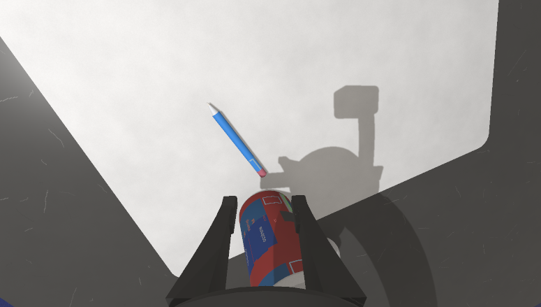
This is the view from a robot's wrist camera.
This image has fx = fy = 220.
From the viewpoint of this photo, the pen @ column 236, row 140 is 9in away.
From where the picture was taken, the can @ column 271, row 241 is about 7in away.
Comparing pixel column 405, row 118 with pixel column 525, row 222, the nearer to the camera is pixel column 405, row 118.
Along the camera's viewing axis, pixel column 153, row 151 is 8in out.
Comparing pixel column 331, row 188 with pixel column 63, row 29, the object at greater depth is pixel column 331, row 188.
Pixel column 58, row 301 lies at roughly 9in from the camera.
